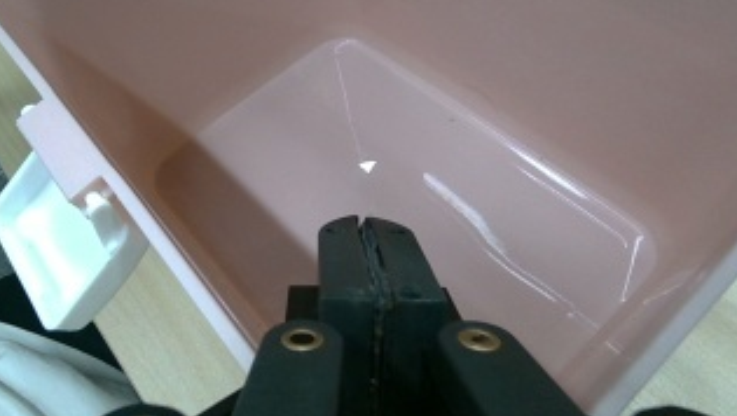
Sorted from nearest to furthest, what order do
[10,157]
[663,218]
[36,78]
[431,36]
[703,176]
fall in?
[36,78], [703,176], [663,218], [431,36], [10,157]

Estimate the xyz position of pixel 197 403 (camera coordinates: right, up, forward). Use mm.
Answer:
(-70, -80, 198)

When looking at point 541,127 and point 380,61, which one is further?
point 380,61

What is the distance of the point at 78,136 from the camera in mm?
103

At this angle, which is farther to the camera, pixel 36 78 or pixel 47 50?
pixel 47 50

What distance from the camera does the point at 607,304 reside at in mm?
206

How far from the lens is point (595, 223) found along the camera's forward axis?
0.745 feet

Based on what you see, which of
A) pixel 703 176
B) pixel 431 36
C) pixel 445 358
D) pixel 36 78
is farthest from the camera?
pixel 431 36

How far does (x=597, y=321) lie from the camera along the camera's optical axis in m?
0.202

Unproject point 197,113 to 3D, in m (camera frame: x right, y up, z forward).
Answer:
(-0.089, 0.049, 0.258)

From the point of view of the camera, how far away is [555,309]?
0.207m

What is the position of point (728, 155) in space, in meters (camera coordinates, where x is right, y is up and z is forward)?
(0.115, 0.017, 0.176)

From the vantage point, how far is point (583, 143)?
22.3cm

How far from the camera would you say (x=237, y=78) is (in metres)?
0.265

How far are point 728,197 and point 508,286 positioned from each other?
0.079 meters

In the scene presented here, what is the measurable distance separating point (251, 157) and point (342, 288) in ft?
0.620

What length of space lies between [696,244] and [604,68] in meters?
0.075

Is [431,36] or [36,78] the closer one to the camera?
[36,78]

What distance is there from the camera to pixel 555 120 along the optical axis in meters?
0.226

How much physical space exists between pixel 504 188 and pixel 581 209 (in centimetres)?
3.3

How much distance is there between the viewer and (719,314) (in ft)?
0.669

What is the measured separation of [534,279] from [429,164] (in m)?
0.072

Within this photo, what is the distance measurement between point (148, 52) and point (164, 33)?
11 millimetres
